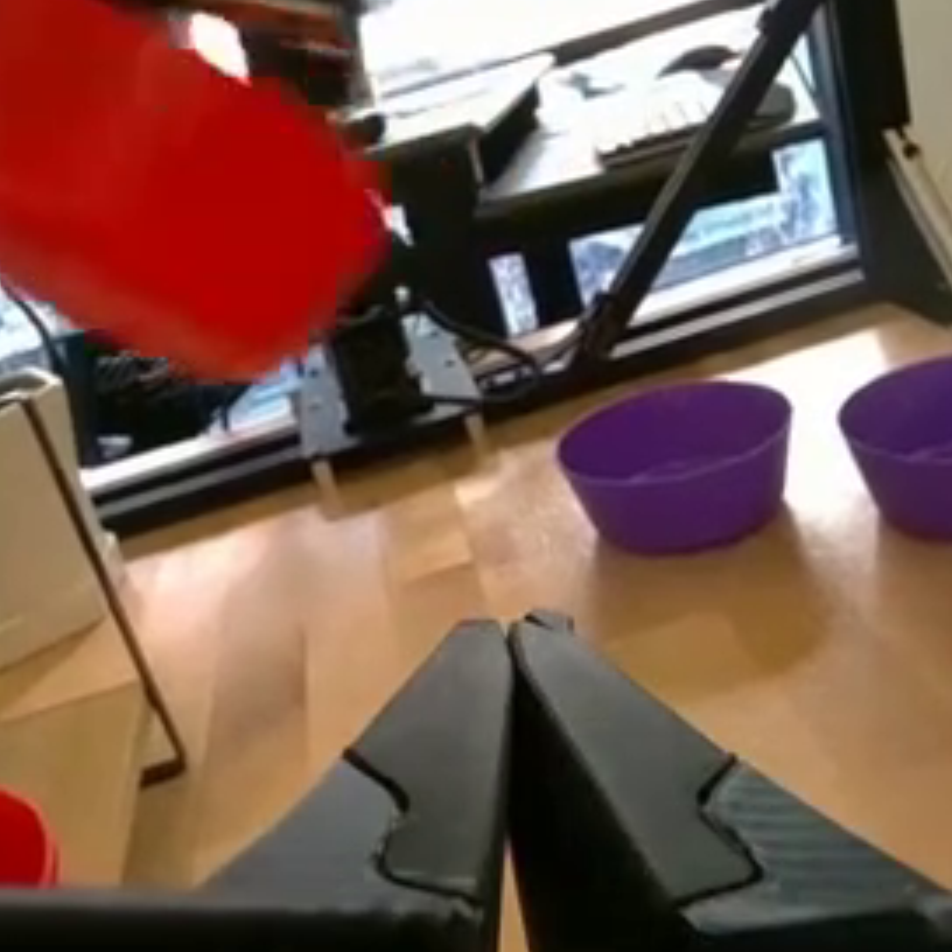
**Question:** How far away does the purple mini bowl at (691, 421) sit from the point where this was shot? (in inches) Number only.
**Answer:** 24

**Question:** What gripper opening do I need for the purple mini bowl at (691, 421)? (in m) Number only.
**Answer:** 0.11

